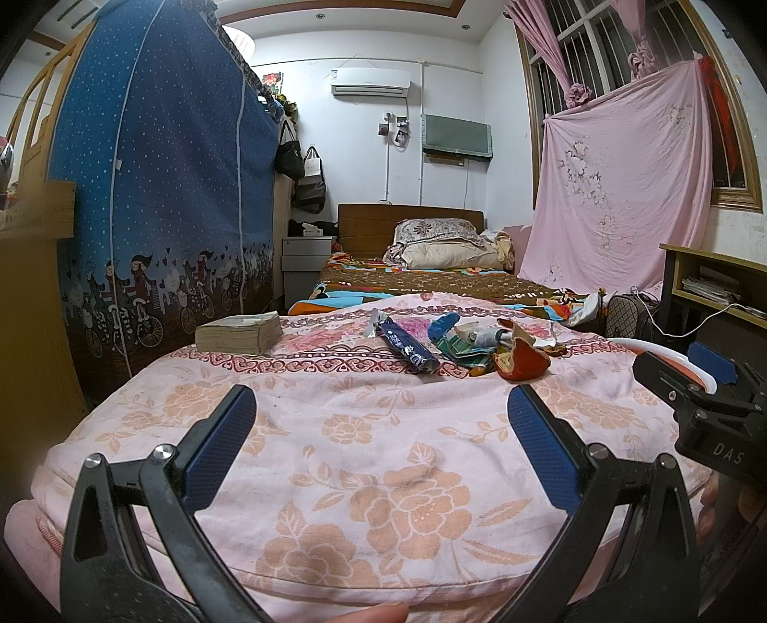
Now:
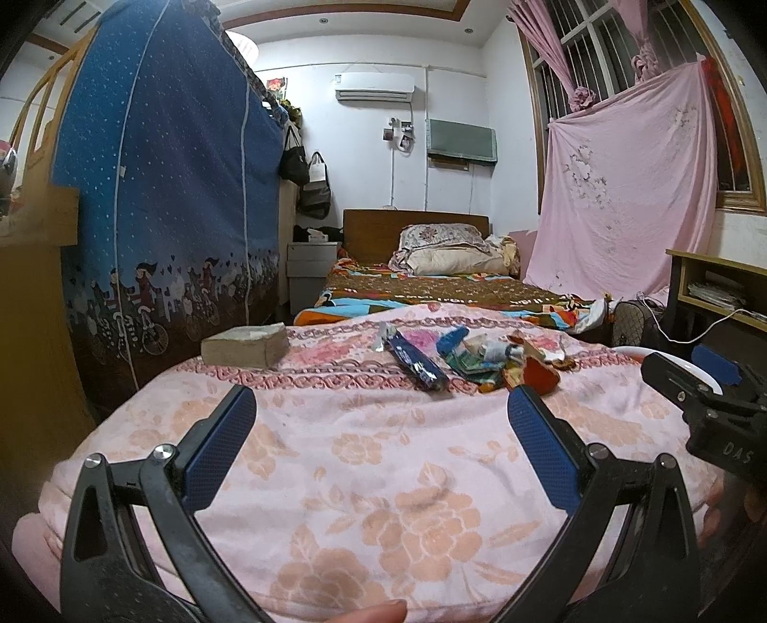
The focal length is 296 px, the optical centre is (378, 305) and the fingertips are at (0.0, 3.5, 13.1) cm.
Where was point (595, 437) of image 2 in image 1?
[587, 420]
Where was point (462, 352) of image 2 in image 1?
[452, 337]
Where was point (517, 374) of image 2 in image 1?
[507, 357]
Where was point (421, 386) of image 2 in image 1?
[411, 370]
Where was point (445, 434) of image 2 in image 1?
[435, 415]
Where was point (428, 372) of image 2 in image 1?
[419, 355]
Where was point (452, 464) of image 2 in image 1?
[442, 444]
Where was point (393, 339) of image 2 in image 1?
[384, 323]
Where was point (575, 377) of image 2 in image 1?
[566, 363]
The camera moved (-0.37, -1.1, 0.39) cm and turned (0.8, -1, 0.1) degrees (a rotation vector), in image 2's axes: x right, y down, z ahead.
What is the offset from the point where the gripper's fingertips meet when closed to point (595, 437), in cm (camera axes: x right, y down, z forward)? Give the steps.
Same point in image 1: (587, 420)
Lens distortion: too large to triangulate
Depth by eye ~ 15.1 cm
Right of the camera ~ 15.3 cm
Down from the camera ~ 9.3 cm
Offset = (right, down, depth) - fingertips = (15.3, 9.3, 15.1) - (0.0, 3.5, 13.1) = (15.3, 5.8, 2.0) cm
Between the fingers? no
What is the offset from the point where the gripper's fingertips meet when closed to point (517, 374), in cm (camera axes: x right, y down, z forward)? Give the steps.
Same point in image 1: (507, 357)
Lens distortion: too large to triangulate
Depth by eye ~ 24.5 cm
Right of the camera ~ 12.7 cm
Down from the camera ~ 6.3 cm
Offset = (right, down, depth) - fingertips = (12.7, 6.3, 24.5) - (0.0, 3.5, 13.1) = (12.7, 2.8, 11.4) cm
Between the fingers? no
